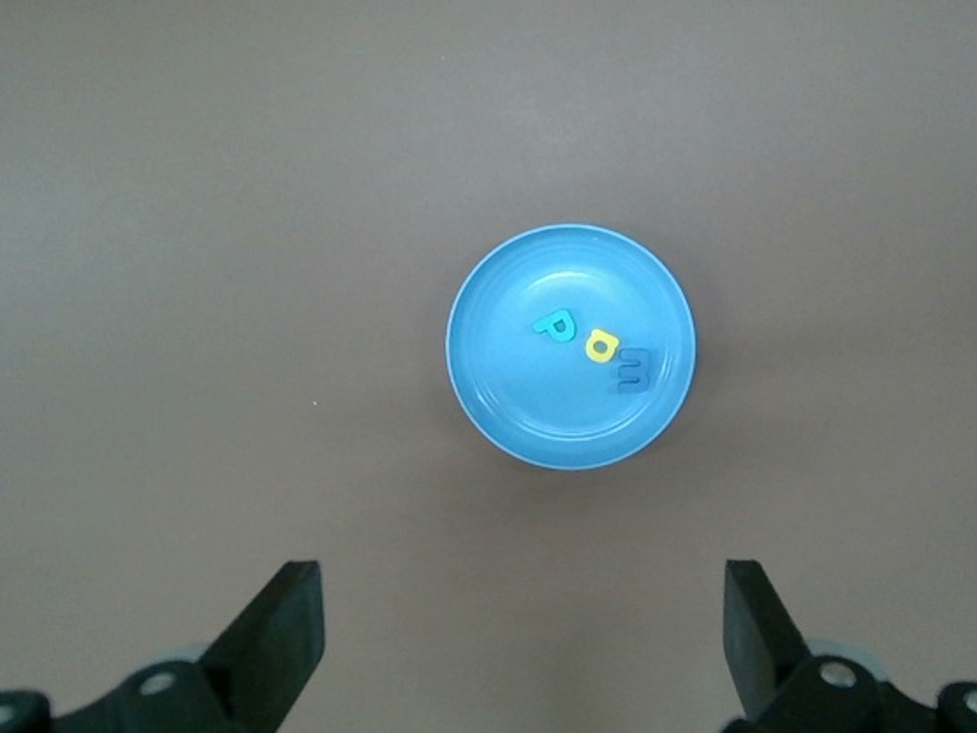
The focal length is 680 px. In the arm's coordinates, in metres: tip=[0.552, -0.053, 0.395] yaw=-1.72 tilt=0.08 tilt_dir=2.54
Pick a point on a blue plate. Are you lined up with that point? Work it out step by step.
Blue plate: pixel (569, 335)
Where the gripper would land: (573, 315)
Gap right in the picture ≈ -0.004 m
Gap up in the picture ≈ -0.016 m
Picture right, in the arm's axes = (cos(yaw), sin(yaw)) = (cos(-1.72), sin(-1.72)) = (-0.149, -0.989)
Picture up, in the arm's axes = (-sin(yaw), cos(yaw)) = (0.989, -0.149)
Move = gap right · picture right + gap up · picture up = -0.004 · (-0.149, -0.989) + (-0.016) · (0.989, -0.149) = (-0.015, 0.006) m
New position = tip + move = (0.552, -0.053) + (-0.015, 0.006) = (0.537, -0.047) m
Length of the move = √((-0.015)² + 0.006²) = 0.016 m
Lined up (within 0.02 m)? 0.016 < 0.02, so yes
